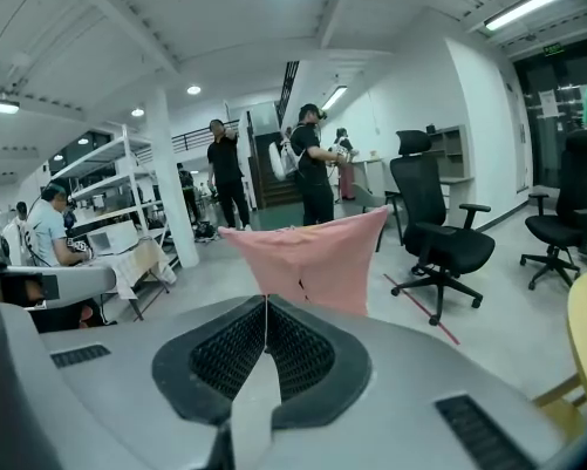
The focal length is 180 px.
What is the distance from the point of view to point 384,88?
232.2 cm

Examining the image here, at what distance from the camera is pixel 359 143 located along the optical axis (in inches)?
146.52

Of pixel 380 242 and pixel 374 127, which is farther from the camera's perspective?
pixel 374 127

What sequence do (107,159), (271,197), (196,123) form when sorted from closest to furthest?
1. (107,159)
2. (271,197)
3. (196,123)

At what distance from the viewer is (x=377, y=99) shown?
8.530ft

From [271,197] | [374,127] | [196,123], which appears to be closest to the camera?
[374,127]

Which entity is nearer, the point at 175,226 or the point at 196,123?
the point at 175,226

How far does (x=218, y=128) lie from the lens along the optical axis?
1934 mm

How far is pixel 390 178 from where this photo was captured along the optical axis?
306.3 centimetres

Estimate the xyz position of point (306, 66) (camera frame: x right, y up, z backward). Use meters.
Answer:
(0.325, 2.790, -2.228)

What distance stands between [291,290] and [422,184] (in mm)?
1169

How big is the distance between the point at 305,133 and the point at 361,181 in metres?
2.46

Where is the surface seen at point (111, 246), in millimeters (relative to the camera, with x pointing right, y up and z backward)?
(-1543, -158, -1075)

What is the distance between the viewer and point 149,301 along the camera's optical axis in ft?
4.95

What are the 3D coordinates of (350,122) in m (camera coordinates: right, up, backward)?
(1.459, 2.632, -3.728)

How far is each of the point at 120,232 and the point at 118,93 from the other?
2242mm

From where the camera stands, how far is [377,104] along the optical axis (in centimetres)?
267.9

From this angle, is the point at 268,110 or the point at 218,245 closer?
the point at 218,245

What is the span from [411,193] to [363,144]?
3087 mm

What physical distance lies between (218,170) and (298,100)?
115.20 inches

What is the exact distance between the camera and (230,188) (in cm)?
222.2

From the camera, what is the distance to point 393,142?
2.71 m

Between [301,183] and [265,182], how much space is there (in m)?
3.36
